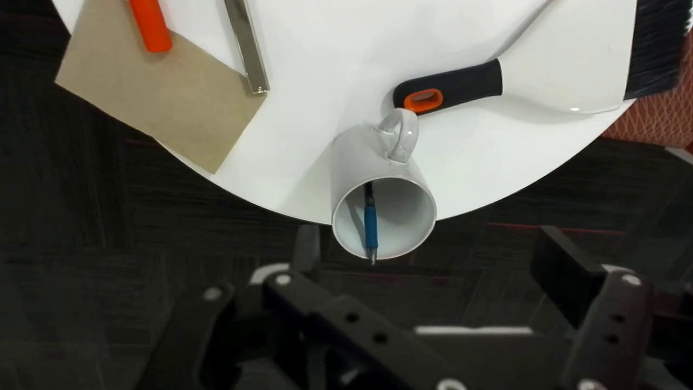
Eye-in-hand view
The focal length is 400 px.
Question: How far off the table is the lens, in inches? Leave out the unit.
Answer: 15.2

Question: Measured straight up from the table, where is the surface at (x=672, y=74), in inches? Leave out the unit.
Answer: 0.7

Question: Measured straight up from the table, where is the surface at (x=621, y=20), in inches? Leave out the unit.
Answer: 0.8

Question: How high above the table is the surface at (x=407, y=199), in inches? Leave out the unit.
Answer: 3.5

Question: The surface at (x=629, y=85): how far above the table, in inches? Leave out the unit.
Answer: 0.7

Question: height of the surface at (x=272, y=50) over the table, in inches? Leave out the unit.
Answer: 0.0

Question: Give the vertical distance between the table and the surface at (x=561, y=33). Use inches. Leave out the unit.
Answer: 0.8

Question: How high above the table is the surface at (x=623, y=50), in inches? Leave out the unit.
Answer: 0.8

